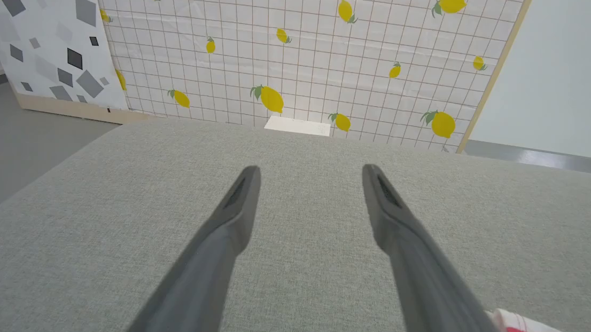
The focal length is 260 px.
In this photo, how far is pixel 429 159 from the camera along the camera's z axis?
0.366 m

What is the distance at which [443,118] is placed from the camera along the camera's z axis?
2.717 feet

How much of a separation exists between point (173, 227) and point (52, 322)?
98 mm

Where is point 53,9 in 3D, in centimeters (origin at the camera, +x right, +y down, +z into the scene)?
(-79.4, -51.2, 80.6)

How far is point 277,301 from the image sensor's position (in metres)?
0.187

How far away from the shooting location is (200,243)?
0.071 meters

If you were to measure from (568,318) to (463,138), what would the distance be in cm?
79.3

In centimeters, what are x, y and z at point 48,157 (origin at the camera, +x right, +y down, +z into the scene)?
(-84.5, -2.9, 87.7)

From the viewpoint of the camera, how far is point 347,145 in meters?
0.385

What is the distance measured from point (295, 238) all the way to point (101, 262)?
154 mm

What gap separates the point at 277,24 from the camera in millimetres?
744

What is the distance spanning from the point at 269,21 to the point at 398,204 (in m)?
0.797

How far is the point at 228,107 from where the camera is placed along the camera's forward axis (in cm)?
92.7

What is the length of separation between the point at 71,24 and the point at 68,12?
0.119 feet

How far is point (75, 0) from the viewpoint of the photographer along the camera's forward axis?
779 mm

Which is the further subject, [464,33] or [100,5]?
[100,5]

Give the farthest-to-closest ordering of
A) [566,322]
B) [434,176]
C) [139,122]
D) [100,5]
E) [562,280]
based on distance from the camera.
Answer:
[100,5], [139,122], [434,176], [562,280], [566,322]

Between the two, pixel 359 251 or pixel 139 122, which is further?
pixel 139 122

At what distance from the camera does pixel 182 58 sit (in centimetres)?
84.5

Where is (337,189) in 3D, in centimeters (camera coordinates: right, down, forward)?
(4.7, 2.5, 28.7)

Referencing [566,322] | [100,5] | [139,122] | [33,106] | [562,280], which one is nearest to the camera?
[566,322]

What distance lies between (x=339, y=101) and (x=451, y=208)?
2.077 feet

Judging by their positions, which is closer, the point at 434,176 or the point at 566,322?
the point at 566,322
